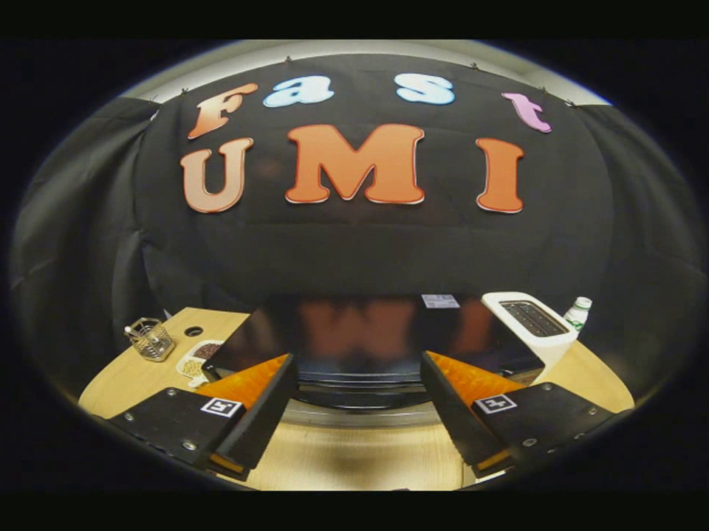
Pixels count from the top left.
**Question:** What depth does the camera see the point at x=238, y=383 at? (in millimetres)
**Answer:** Approx. 100 mm.

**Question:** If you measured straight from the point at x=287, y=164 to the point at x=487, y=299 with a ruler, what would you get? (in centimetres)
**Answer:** Approx. 61.9 cm.

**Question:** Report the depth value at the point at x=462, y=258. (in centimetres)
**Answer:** Approx. 63.0 cm.

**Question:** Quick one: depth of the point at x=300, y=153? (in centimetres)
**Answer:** Approx. 56.0 cm.

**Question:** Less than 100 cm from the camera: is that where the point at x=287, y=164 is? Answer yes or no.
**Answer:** Yes.

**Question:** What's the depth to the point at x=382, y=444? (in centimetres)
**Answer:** Approx. 24.8 cm.

